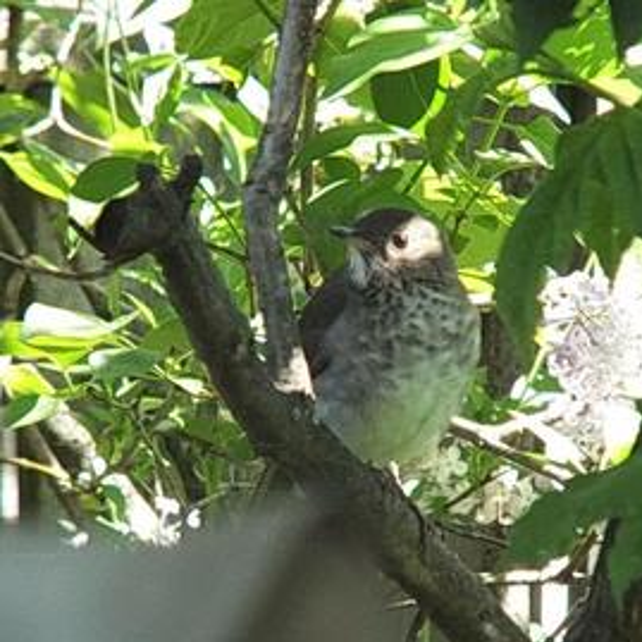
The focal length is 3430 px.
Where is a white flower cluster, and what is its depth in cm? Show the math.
Location: (605, 354)
Endpoints: (597, 459), (624, 263)
Span in the image = sqrt((624 - 597)^2 + (459 - 263)^2) = 198 px
True span: about 8.9 cm
Depth = focal length * true span / span in the image = 3430 * 8.9 / 198 = 154.2 cm
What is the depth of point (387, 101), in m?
1.533
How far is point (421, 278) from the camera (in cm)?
198.4
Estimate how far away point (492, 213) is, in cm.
169.0
